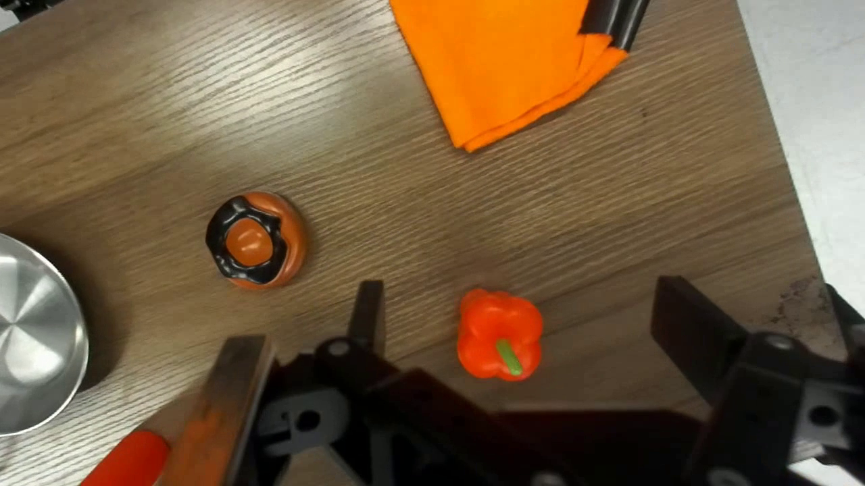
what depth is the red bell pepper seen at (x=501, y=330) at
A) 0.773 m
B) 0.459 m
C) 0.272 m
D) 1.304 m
C
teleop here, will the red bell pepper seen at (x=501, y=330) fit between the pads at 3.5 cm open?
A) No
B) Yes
A
